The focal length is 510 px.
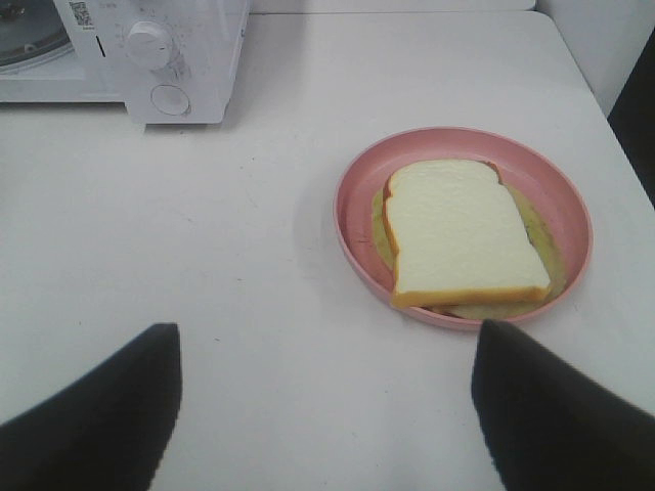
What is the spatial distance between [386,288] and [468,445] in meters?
0.12

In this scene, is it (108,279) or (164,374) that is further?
(108,279)

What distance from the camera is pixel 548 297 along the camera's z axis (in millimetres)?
375

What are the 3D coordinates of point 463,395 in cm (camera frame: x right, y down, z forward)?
(9.3, 11.6, 35.5)

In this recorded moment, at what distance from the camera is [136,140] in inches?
20.95

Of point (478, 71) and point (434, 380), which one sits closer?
point (434, 380)

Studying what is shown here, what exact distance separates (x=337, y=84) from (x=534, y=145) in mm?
226

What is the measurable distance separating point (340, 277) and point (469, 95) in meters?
0.28

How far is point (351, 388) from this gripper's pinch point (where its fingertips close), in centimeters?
25.3

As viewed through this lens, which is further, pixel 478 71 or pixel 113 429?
pixel 478 71

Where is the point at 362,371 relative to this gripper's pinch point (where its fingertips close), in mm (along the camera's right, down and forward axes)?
(25, 72, 246)

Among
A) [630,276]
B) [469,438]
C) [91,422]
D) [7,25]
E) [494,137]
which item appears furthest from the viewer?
[7,25]

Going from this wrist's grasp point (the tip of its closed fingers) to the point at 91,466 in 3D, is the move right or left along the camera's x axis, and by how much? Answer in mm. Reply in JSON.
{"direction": "left", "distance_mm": 35}

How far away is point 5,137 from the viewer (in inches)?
21.18

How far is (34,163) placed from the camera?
512 mm

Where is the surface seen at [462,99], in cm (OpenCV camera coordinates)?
(14.9, -14.1, 56.8)

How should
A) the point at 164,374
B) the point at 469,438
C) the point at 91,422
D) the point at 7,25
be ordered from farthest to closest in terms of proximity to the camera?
1. the point at 7,25
2. the point at 469,438
3. the point at 164,374
4. the point at 91,422

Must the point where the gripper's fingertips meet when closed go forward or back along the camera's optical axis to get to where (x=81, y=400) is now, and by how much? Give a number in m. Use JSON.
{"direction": "back", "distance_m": 0.038}

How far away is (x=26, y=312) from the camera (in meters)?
0.40

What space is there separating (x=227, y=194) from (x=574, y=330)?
31.3 centimetres

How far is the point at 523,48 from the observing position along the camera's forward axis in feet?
2.08

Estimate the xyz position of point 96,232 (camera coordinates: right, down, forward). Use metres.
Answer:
(-0.203, 0.005, 0.454)

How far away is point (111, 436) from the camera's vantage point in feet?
0.28

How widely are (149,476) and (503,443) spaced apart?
7.1 centimetres

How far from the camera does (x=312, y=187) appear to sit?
48.4 cm

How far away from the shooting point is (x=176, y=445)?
0.34m

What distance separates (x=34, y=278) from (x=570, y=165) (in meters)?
0.49
